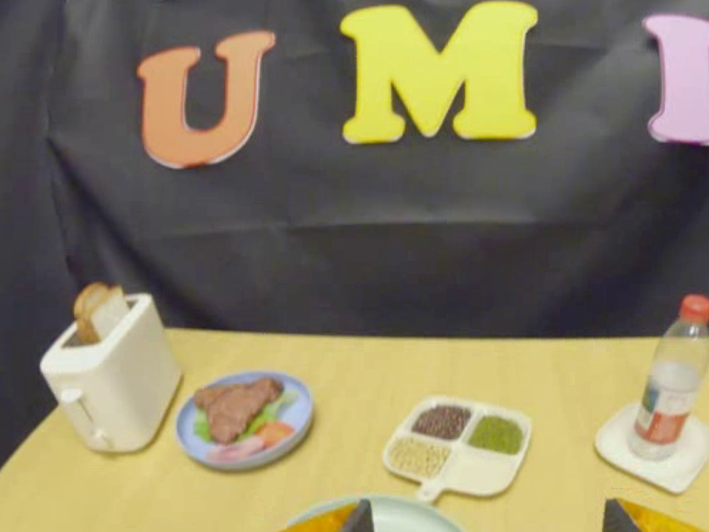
- the spot at pixel (675, 97)/the spot at pixel (534, 454) farther from lens: The spot at pixel (675, 97)
- lens-to-spot at pixel (595, 341) distance: 66 centimeters
- real distance the spot at pixel (534, 454) to the spot at pixel (344, 120): 68 centimeters
- depth to the spot at pixel (350, 233): 85 centimeters
- camera range to the spot at pixel (344, 120): 79 centimeters
- depth at the spot at pixel (244, 153): 85 centimeters
- depth at the spot at pixel (200, 291): 96 centimeters
